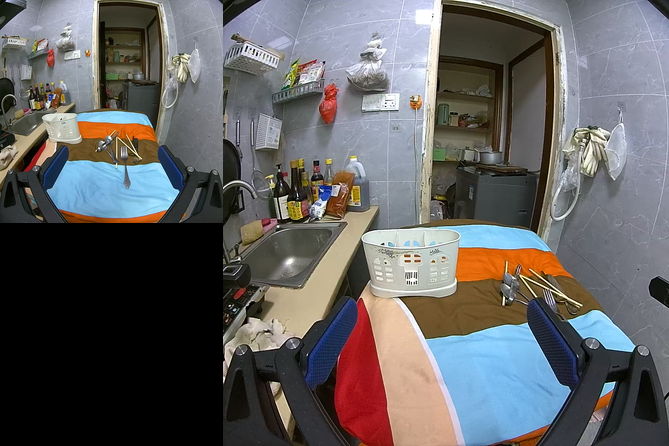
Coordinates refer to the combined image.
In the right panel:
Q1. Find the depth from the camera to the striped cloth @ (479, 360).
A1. Maybe 26.7 centimetres.

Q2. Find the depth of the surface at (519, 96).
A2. Maybe 166.3 centimetres.

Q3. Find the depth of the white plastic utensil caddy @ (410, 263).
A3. Maybe 37.3 centimetres.

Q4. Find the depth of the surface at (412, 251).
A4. Maybe 36.0 centimetres.

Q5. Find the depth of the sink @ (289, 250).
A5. Maybe 69.5 centimetres.

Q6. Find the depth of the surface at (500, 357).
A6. Maybe 26.9 centimetres.

